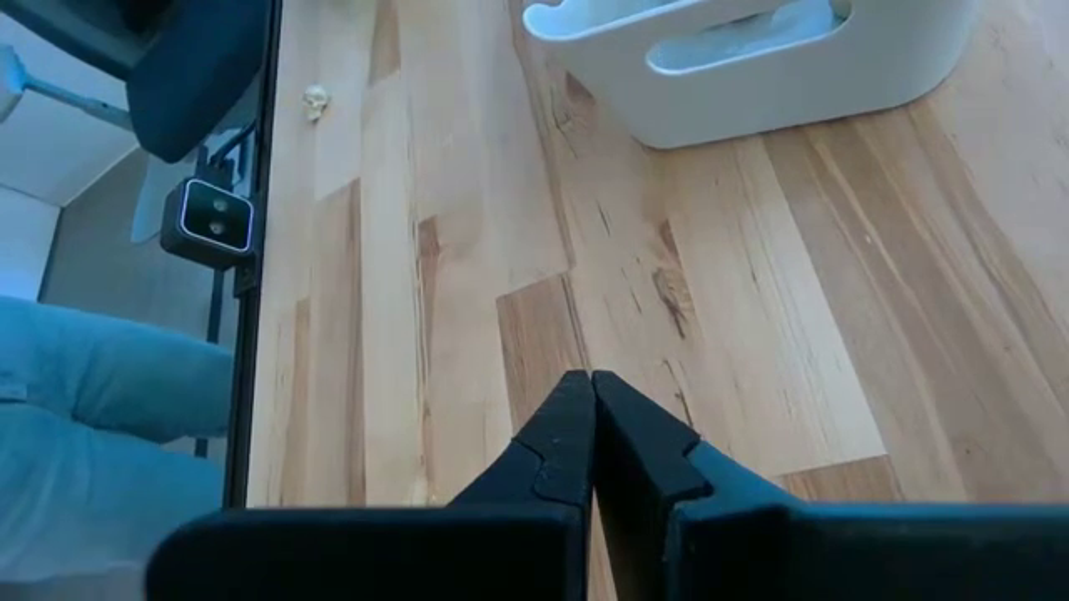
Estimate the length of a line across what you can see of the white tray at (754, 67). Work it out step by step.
Real size ≈ 12.6 cm
Edges: (572, 74), (947, 74)
Size in pixels = 947 − 572 = 375 px
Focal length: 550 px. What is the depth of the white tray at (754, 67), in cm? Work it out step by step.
Depth = focal length × real size ÷ size in pixels = 550 × 12.6 ÷ 375 = 18.5 cm
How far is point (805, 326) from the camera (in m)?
0.187
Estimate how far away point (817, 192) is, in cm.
19.8
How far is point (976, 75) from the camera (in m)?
0.183
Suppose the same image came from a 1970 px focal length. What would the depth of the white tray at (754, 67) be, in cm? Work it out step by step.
Depth = focal length × real size ÷ size in pixels = 1970 × 12.6 ÷ 375 = 66.2 cm
